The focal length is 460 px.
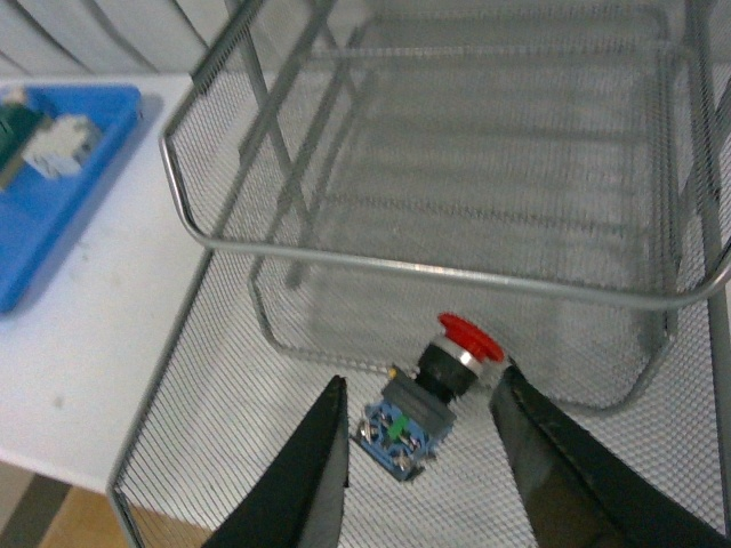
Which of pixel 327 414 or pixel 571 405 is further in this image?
pixel 571 405

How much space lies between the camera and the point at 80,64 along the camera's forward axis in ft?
1.96

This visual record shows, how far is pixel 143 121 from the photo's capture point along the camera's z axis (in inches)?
20.98

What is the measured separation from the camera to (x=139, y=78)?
0.58 metres

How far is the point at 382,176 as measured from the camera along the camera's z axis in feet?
1.35

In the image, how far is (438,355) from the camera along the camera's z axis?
21.8 cm

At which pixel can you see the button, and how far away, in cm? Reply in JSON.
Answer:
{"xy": [410, 425], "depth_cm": 21.1}

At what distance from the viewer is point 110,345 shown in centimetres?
39.7

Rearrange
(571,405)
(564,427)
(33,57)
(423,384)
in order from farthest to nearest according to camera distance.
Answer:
(33,57) → (571,405) → (423,384) → (564,427)

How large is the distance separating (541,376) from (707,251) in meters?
0.14

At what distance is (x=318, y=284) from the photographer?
1.226 feet

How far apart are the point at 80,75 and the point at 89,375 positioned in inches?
18.13

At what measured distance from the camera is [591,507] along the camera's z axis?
0.210ft

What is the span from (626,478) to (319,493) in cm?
4.6

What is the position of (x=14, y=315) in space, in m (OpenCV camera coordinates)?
(-0.344, 0.035, 0.440)

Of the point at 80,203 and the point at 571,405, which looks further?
the point at 80,203

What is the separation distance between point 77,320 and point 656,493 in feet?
1.55

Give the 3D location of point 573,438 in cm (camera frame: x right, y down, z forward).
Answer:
(3.4, 2.6, 7.5)
